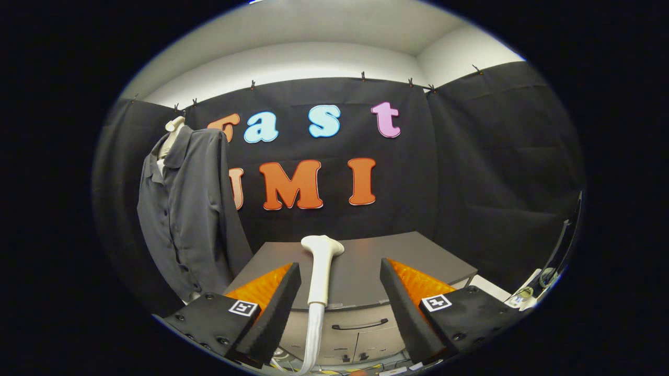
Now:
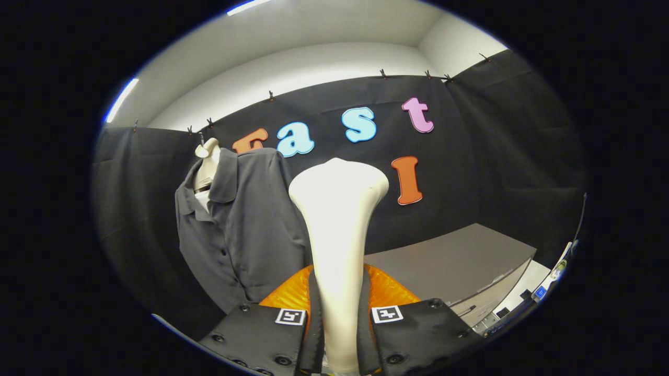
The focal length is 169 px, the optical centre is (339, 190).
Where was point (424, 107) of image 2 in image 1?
[395, 113]
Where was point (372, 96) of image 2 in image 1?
[344, 96]
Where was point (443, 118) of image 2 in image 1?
[413, 125]
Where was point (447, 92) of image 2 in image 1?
[425, 101]
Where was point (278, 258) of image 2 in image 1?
[199, 221]
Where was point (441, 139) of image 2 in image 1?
[406, 145]
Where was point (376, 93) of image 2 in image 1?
[348, 94]
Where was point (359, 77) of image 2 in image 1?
[339, 77]
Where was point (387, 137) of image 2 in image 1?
[349, 137]
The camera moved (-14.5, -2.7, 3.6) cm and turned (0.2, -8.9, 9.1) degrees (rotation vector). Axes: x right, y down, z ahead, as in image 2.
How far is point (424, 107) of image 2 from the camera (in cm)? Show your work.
Same point in image 1: (395, 113)
Lens distortion: too large to triangulate
Estimated depth: about 91.0 cm
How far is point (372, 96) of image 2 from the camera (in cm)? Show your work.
Same point in image 1: (344, 96)
Lens distortion: too large to triangulate
Estimated depth: about 93.8 cm
